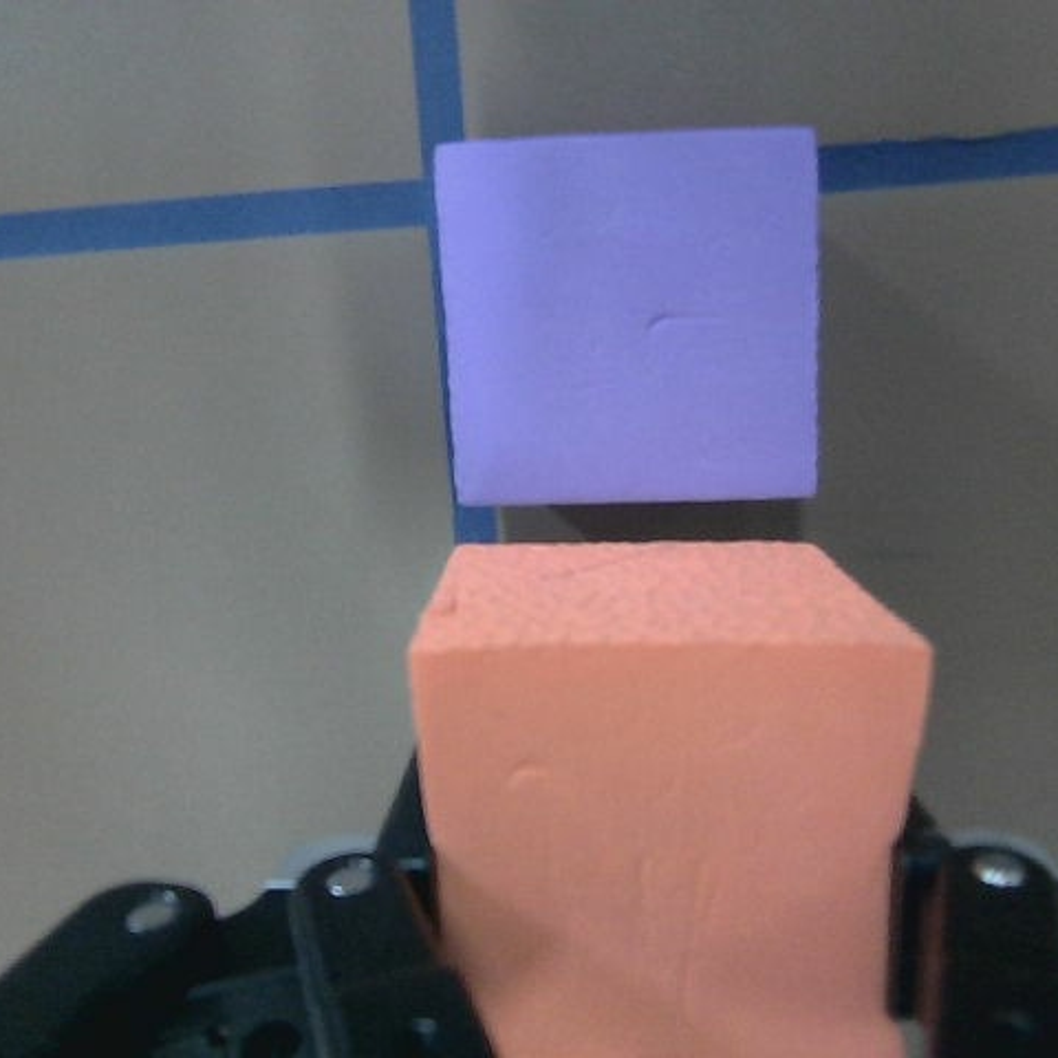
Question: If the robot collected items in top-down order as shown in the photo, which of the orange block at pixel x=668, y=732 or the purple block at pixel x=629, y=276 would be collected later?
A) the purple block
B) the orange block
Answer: B)

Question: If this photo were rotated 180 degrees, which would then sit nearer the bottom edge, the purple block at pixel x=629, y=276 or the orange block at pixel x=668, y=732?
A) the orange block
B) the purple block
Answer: B)

